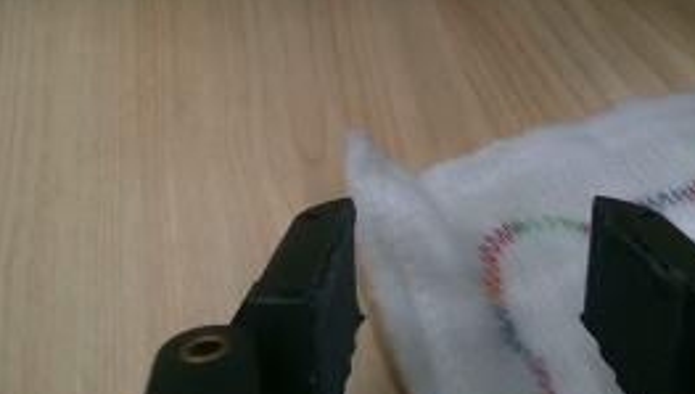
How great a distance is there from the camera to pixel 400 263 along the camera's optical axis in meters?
0.135

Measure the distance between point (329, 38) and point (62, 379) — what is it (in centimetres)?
11.0

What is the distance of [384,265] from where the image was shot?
0.135 metres

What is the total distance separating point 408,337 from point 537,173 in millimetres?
55

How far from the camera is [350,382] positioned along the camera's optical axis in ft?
0.401

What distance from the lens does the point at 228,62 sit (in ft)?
0.556

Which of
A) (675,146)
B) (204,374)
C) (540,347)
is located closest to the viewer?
(204,374)

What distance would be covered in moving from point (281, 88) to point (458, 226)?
0.209ft

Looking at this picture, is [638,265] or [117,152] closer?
[638,265]

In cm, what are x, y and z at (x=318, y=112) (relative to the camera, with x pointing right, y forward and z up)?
(-0.7, 15.9, 2.3)

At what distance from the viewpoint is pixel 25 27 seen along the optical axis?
0.592ft

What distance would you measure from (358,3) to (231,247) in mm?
87

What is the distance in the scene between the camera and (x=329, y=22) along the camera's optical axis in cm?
17.6

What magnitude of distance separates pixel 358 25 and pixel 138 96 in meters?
0.065

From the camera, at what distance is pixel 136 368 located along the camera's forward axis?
12.7cm

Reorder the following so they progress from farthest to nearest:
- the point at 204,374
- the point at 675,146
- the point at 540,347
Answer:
the point at 675,146 > the point at 540,347 > the point at 204,374

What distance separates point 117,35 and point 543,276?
13.8 centimetres

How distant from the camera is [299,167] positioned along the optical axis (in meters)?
0.150

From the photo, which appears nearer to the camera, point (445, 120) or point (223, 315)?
point (223, 315)

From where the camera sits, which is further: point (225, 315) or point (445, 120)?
point (445, 120)

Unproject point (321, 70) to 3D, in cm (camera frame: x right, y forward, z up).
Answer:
(-0.7, 16.6, 3.6)

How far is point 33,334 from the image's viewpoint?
0.435 feet

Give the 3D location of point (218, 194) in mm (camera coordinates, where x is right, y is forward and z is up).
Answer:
(-31, 148, 1)
